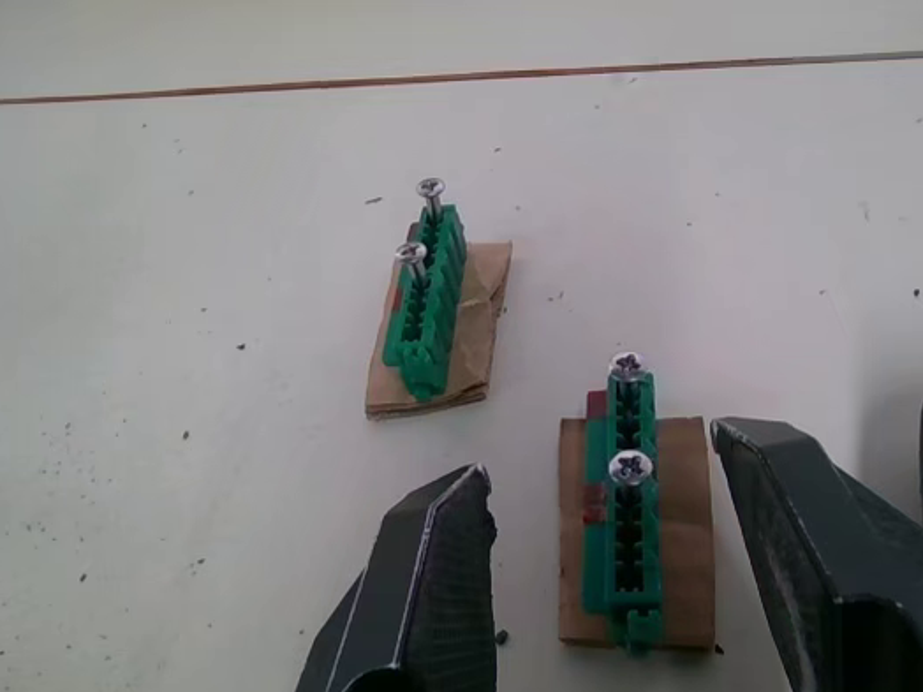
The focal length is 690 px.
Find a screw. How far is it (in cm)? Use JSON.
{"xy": [629, 465], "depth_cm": 10.2}
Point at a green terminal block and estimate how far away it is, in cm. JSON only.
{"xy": [622, 576], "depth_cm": 9.8}
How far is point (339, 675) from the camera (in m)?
0.063
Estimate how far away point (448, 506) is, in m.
0.082
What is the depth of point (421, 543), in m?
0.075
